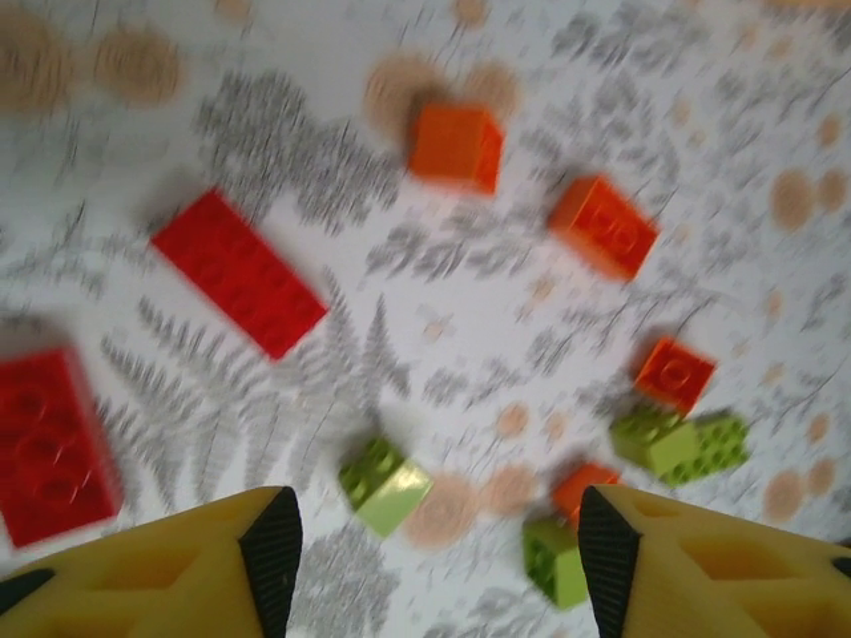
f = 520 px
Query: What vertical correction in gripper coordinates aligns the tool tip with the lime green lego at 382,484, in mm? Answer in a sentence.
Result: For the arm to point straight at the lime green lego at 382,484, its up/down shift in the gripper frame is 80 mm down.
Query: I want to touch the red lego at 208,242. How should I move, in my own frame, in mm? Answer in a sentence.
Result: In the end effector's own frame, reaching the red lego at 208,242 takes a move of 83 mm left, 15 mm up and 111 mm forward.
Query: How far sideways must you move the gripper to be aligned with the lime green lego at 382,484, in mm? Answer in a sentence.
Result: Compared with the fingertips, the lime green lego at 382,484 sits off to the side by 22 mm left.
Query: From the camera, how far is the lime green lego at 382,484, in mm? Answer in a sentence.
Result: Measured from the camera, the lime green lego at 382,484 is 210 mm away.
